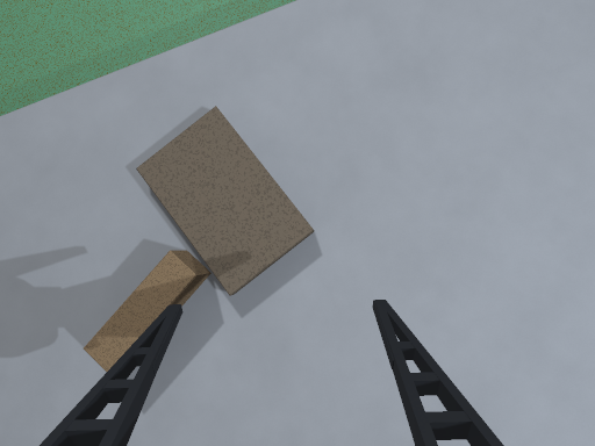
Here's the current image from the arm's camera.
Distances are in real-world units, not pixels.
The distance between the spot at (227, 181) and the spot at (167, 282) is 7.8 cm.
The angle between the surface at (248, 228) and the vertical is 90 degrees.
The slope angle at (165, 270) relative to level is 0 degrees.
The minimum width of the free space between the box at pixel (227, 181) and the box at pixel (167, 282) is 0.5 cm.
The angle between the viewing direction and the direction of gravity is 6 degrees.
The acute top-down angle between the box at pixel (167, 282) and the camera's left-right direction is 49 degrees.
